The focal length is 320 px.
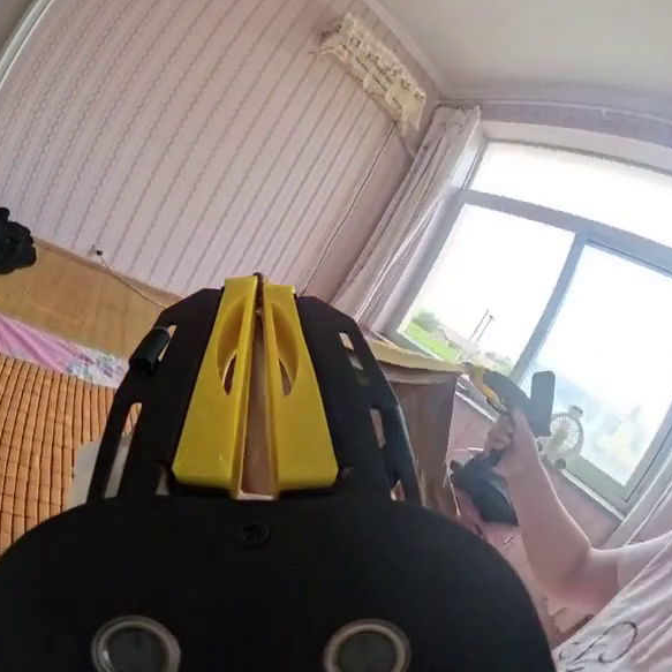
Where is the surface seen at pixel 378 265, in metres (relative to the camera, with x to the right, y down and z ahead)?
(0.324, -0.507, 2.374)

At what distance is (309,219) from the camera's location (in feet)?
7.101

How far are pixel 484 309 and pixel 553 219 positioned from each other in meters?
0.839

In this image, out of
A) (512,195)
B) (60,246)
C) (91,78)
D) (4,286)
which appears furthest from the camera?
(512,195)

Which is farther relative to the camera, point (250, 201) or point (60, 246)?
point (250, 201)

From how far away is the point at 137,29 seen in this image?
3.182 feet

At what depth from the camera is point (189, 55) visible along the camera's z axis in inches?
47.71

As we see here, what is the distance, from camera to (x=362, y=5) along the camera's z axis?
5.034 feet

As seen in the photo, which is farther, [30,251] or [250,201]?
[250,201]

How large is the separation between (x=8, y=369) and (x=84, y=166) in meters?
1.290

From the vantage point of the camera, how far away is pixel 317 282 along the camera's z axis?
8.034ft

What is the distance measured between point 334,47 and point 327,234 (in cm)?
129.8

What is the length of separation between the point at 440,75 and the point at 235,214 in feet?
6.904

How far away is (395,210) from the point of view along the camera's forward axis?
2.365 metres

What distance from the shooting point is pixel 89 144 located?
45.95 inches

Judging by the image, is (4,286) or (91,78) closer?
(4,286)

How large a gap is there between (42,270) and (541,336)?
2.825m

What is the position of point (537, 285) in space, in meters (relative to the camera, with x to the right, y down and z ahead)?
(1.403, -0.283, 2.030)

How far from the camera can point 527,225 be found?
83.60 inches

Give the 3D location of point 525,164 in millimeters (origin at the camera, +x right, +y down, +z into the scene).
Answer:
(1601, -1270, 2182)

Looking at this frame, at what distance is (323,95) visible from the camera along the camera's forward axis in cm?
175.9

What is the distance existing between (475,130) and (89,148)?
2787 millimetres

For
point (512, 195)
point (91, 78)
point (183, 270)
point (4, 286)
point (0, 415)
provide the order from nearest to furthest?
1. point (0, 415)
2. point (4, 286)
3. point (91, 78)
4. point (183, 270)
5. point (512, 195)
